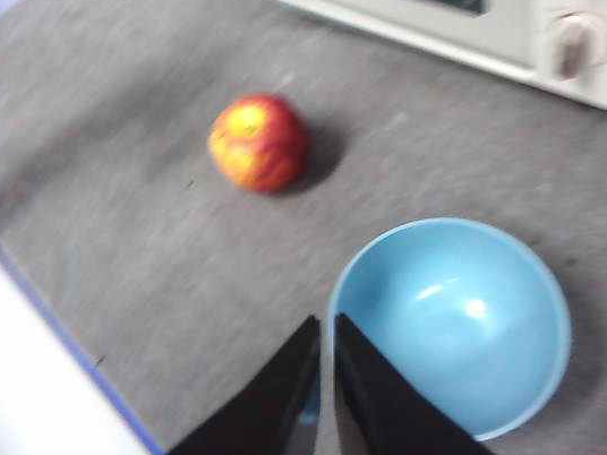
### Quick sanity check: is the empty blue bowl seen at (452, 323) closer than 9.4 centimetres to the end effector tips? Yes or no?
no

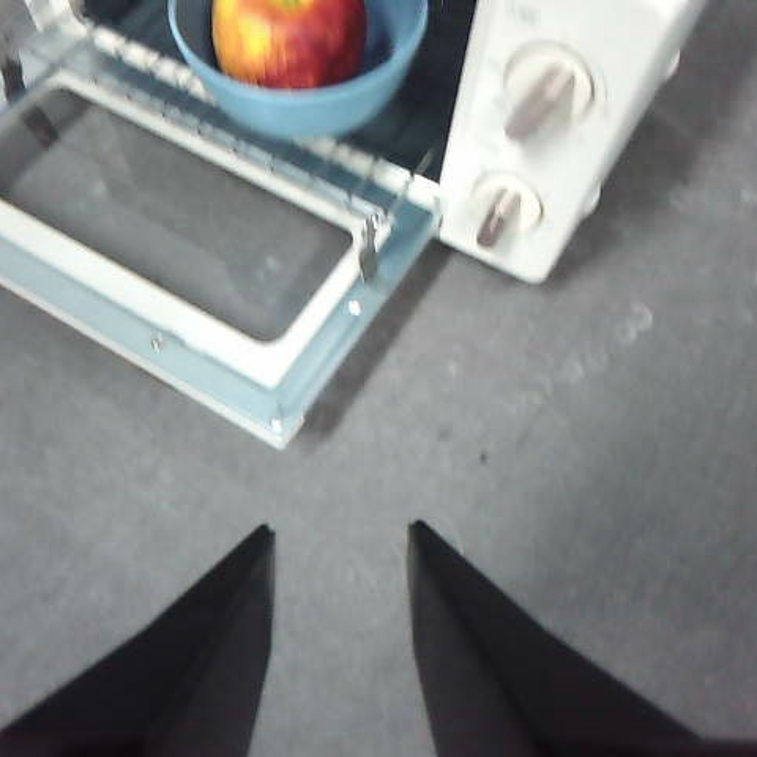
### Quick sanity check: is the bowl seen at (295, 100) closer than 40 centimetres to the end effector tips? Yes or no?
yes

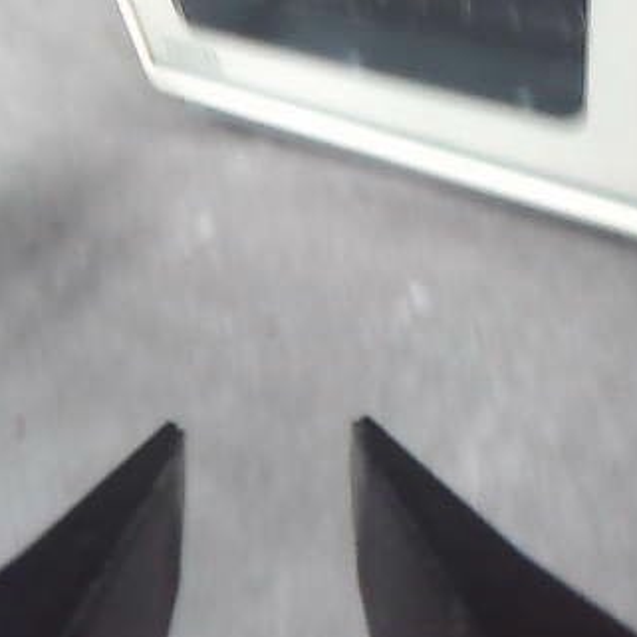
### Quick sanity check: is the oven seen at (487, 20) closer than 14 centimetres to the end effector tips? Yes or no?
no

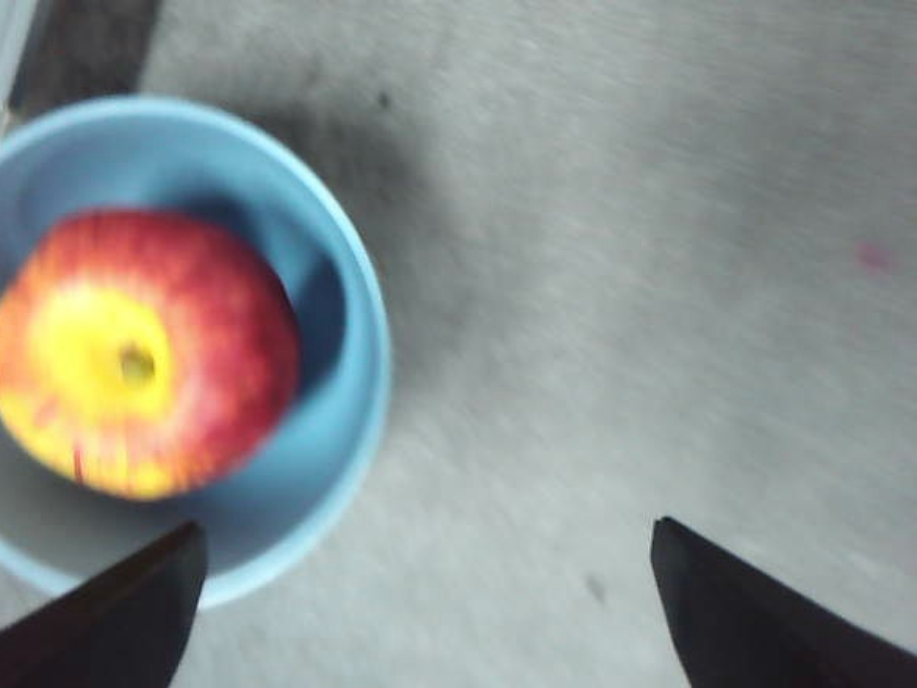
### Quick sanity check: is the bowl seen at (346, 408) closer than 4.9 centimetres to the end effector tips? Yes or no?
no

